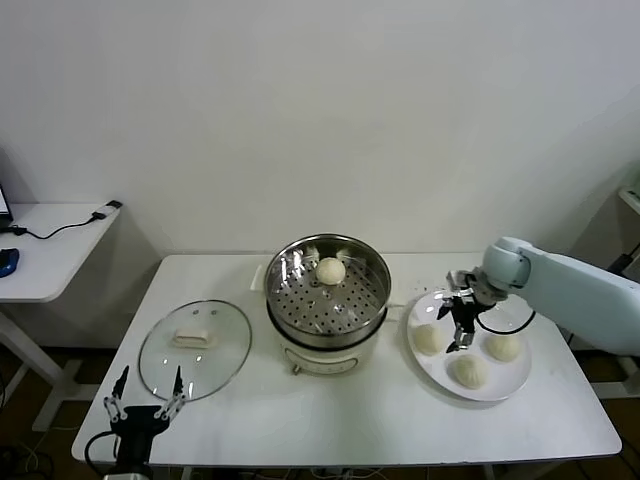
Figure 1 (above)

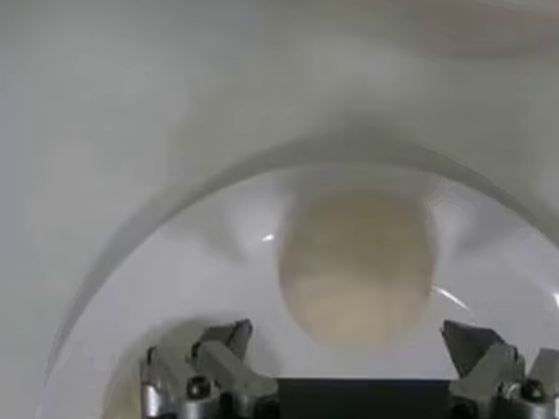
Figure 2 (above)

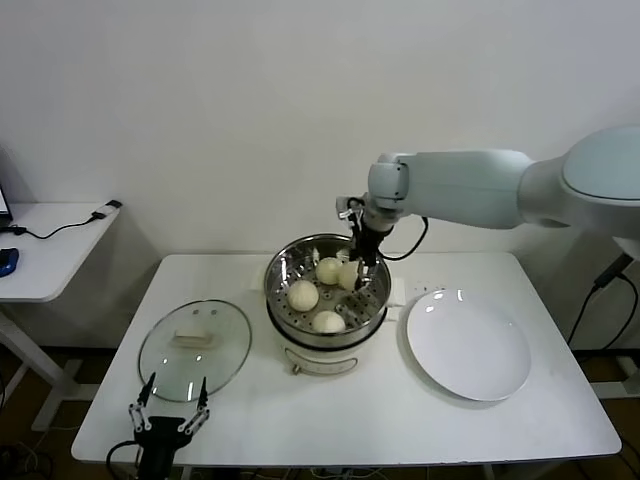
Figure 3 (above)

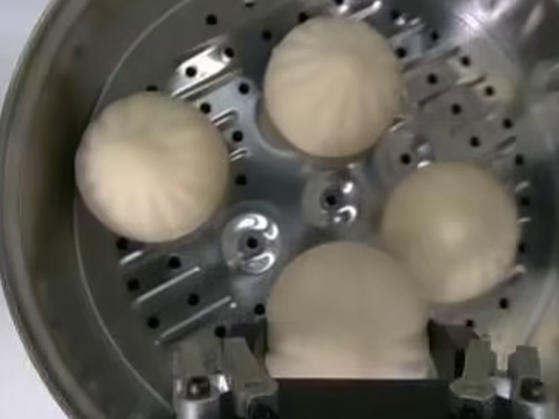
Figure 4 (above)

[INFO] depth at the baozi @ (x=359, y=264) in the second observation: 25 cm
